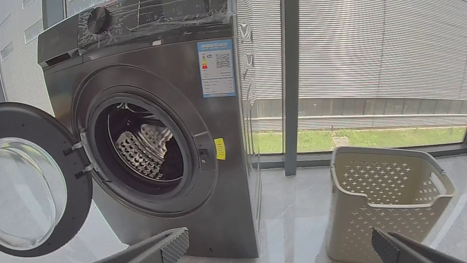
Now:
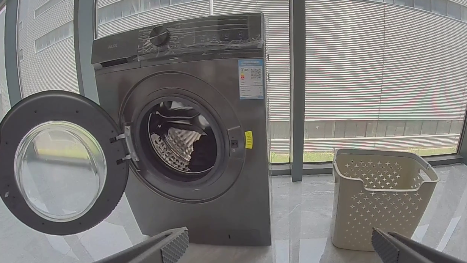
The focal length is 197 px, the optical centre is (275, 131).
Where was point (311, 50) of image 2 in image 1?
[307, 25]
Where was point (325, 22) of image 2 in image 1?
out of view
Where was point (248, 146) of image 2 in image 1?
[220, 156]
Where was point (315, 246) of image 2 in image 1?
[309, 254]
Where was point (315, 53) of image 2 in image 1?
[311, 27]
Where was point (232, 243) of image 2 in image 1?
[215, 254]
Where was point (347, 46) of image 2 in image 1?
[348, 22]
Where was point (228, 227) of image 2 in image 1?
[208, 240]
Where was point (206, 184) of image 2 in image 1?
[177, 197]
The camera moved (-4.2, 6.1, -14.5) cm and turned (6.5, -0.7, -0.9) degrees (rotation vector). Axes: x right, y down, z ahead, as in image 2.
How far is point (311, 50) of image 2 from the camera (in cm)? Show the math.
Same point in image 1: (307, 25)
Lens distortion: too large to triangulate
Depth ≈ 104.9 cm
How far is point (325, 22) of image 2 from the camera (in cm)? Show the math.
Same point in image 1: out of view, so can't triangulate
Depth ≈ 99.7 cm
